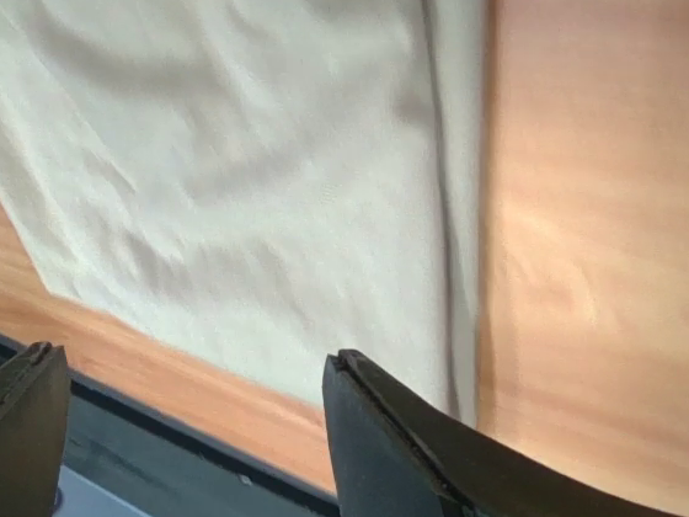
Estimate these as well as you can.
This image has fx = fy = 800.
distance camera the point at (283, 284)
(in cm) Leave out the unit.
29

distance camera the point at (166, 89)
(in cm) Leave out the unit.
26

distance camera the point at (19, 107)
(in cm) Leave out the unit.
31

distance camera the point at (242, 57)
(in cm) Leave out the unit.
23

distance camera the point at (650, 20)
(in cm) Leave out the unit.
17

distance camera the point at (491, 394)
(in cm) Leave out the unit.
27

